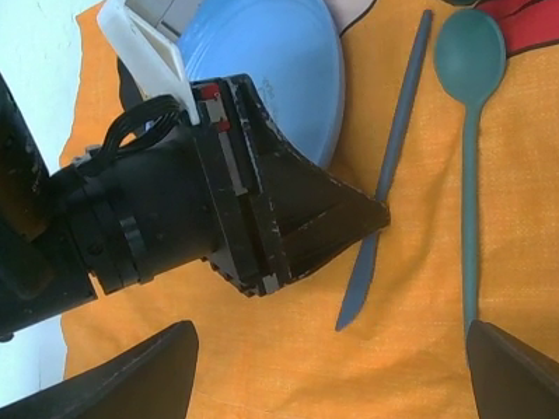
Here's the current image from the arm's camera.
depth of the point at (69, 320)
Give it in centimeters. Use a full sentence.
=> Seen from the camera, the point at (69, 320) lies at a depth of 56.7 centimeters.
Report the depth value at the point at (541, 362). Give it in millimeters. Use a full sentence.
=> Relative to the camera, the point at (541, 362) sits at a depth of 102 millimeters.
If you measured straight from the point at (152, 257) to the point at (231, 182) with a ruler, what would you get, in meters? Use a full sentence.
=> The estimated distance from the point at (231, 182) to the point at (152, 257) is 0.046 meters.
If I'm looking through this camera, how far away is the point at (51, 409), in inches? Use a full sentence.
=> From the lens, the point at (51, 409) is about 3.4 inches away.
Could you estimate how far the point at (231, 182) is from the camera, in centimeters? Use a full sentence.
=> The point at (231, 182) lies at roughly 23.5 centimeters from the camera.
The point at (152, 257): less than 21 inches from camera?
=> Yes
